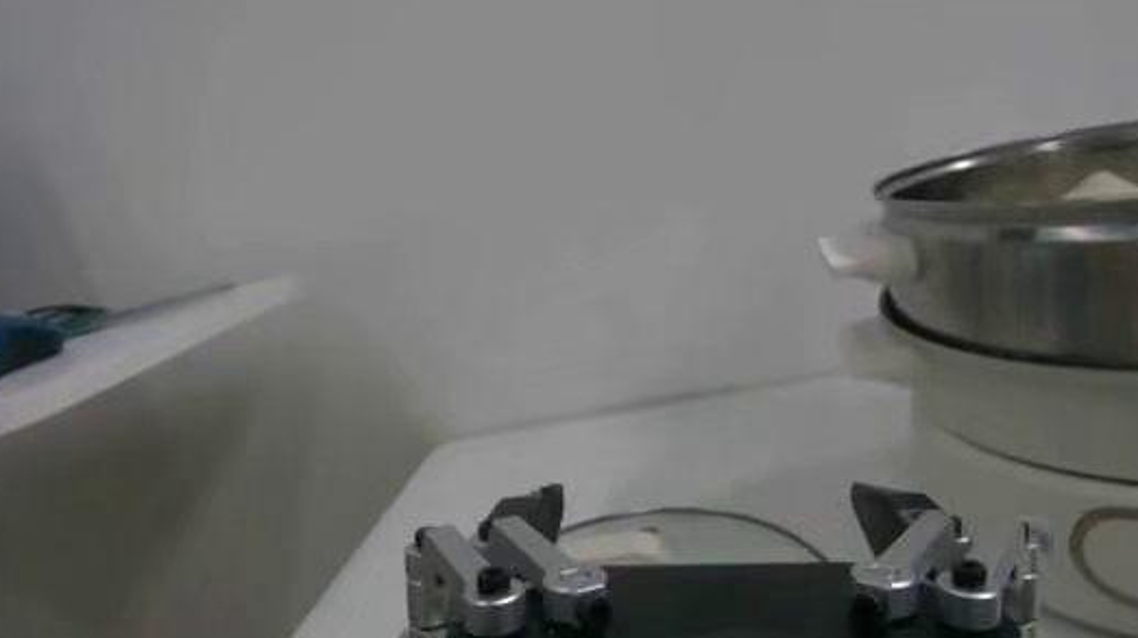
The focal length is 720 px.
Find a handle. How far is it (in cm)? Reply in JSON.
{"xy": [870, 253], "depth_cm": 38.9}
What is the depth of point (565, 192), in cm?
70.7
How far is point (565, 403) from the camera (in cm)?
76.6
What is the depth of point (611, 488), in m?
0.599
